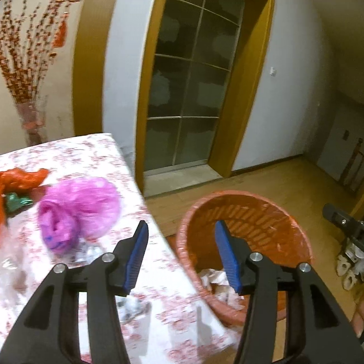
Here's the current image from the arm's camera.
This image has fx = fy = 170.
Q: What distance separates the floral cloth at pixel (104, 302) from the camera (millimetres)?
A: 47 millimetres
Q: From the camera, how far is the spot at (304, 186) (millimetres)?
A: 2135 millimetres
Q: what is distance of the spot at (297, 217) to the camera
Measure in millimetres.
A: 1526 millimetres
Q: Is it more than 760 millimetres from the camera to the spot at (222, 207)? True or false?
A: false
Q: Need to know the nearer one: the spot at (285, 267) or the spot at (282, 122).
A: the spot at (285, 267)
